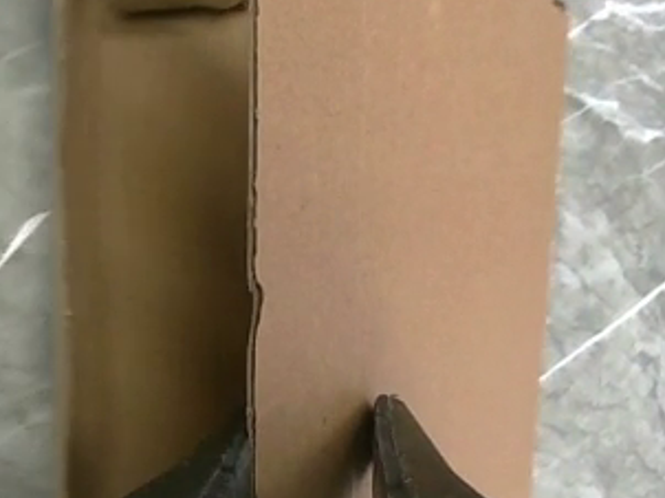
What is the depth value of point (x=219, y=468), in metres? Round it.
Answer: around 0.11 metres
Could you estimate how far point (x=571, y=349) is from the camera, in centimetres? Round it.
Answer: around 31 centimetres
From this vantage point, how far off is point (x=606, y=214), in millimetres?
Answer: around 309 millimetres
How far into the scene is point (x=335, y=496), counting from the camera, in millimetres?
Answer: around 137 millimetres
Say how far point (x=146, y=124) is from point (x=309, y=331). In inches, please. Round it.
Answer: around 4 inches
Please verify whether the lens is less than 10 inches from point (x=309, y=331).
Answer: yes
